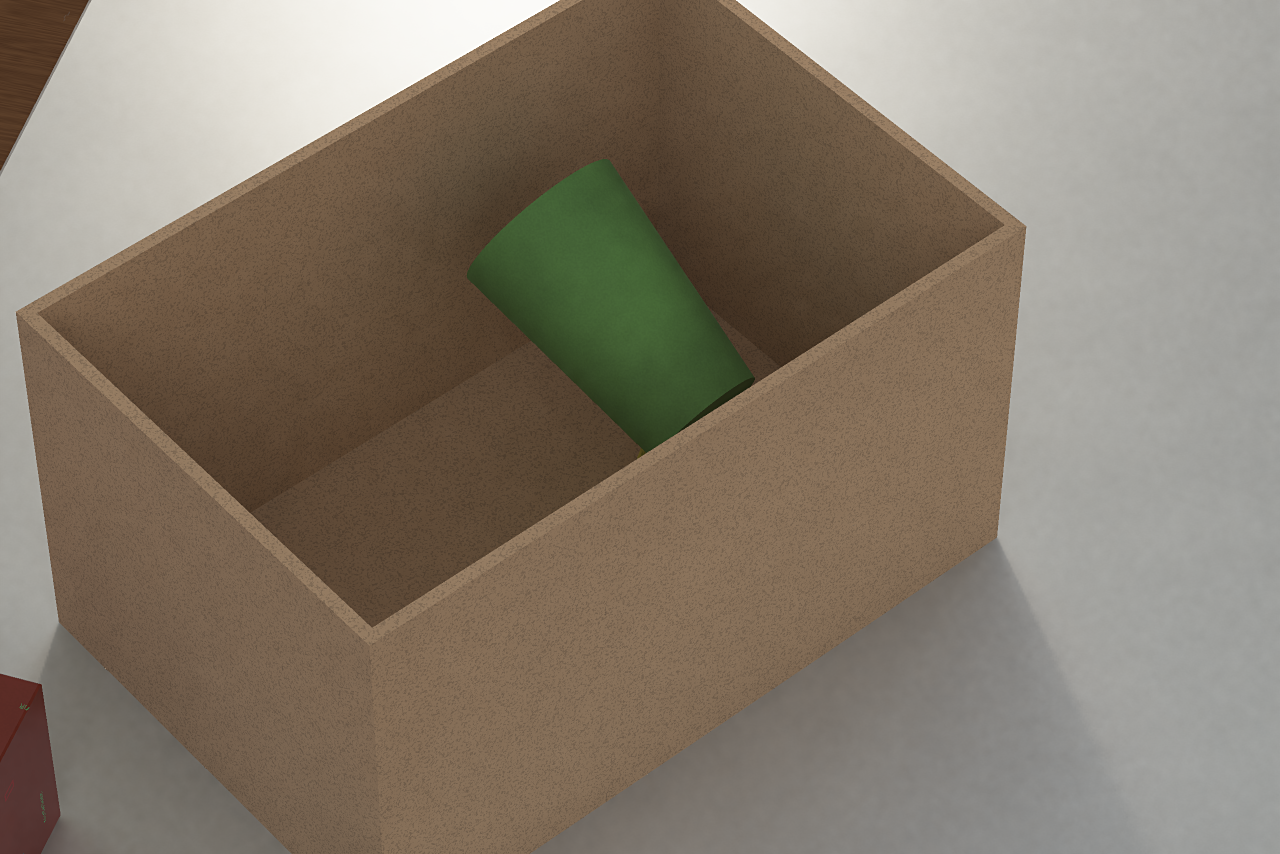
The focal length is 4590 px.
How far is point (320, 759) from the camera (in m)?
1.596
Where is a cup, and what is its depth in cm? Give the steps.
Location: (611, 306)
Edge pixels: (547, 356), (680, 267)
Span in the image = sqrt((680 - 547)**2 + (356 - 267)**2) = 160 px
Actual span ~ 5.9 cm
Distance = focal length * actual span / span in the image = 4590 * 5.9 / 160 = 169.3 cm
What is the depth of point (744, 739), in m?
1.701
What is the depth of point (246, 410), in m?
1.731
